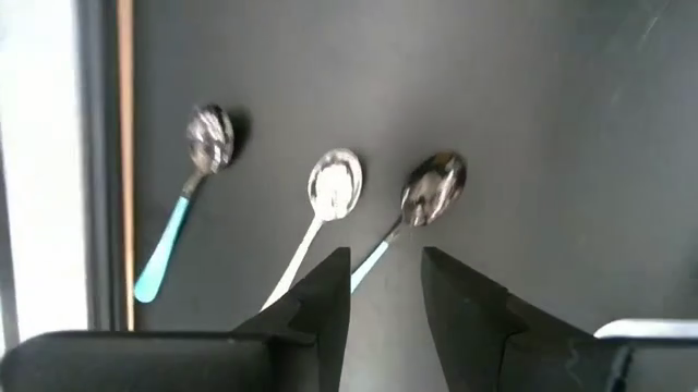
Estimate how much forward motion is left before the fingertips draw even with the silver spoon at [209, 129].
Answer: 0.152 m
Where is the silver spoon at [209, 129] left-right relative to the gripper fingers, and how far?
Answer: left by 0.110 m
